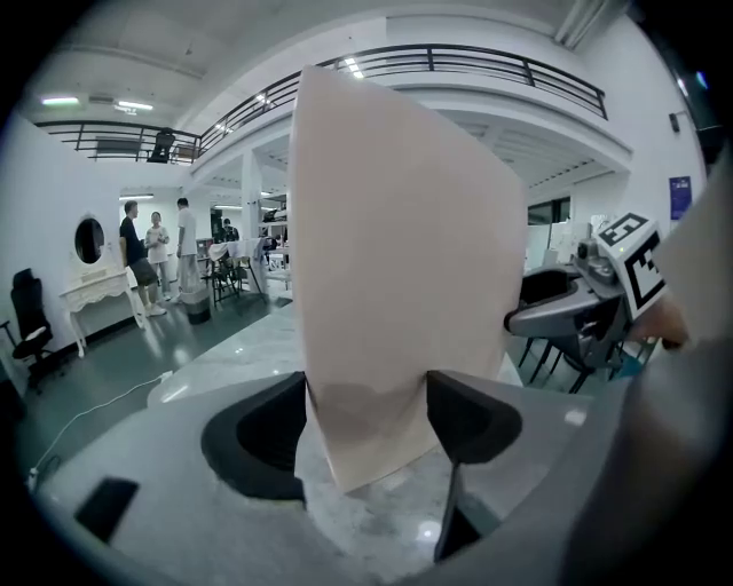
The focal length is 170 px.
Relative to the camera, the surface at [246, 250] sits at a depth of 159.0cm.
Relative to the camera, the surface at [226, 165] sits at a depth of 226.6cm.
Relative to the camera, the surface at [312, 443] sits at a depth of 17.4cm.
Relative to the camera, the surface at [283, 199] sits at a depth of 245.0cm.
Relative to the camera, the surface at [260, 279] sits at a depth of 256.1cm.
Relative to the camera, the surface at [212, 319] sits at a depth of 173.9cm.
